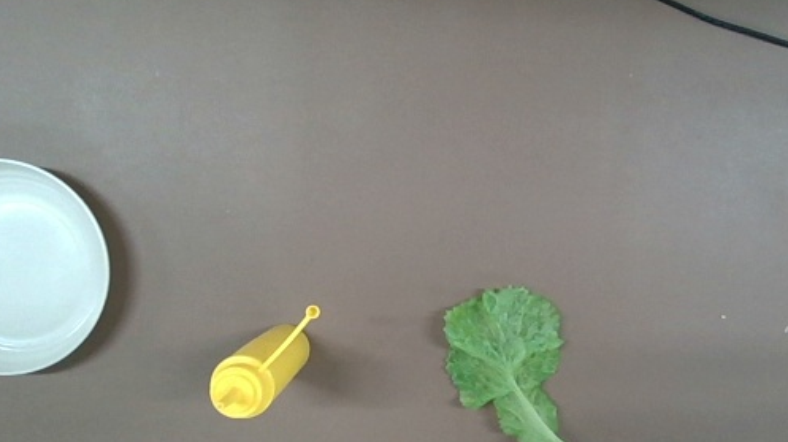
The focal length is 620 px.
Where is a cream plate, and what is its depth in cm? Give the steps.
Pixel: (11, 266)
Edge pixels: (21, 162), (21, 374)
Span in pixels = 374 − 162 = 212 px
Actual span ≈ 19.7 cm
Distance = focal length × actual span ÷ span in pixels = 620 × 19.7 ÷ 212 = 57.6 cm
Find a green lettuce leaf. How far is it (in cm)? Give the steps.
Pixel: (506, 358)
Edge pixels: (499, 289), (511, 437)
Span in pixels = √((511 − 499)² + (437 − 289)²) = 148 px
Actual span ≈ 14.0 cm
Distance = focal length × actual span ÷ span in pixels = 620 × 14.0 ÷ 148 = 58.6 cm
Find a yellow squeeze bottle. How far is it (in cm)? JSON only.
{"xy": [259, 374], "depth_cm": 44.4}
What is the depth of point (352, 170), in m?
0.577
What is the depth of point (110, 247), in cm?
57.9
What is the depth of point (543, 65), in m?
0.572
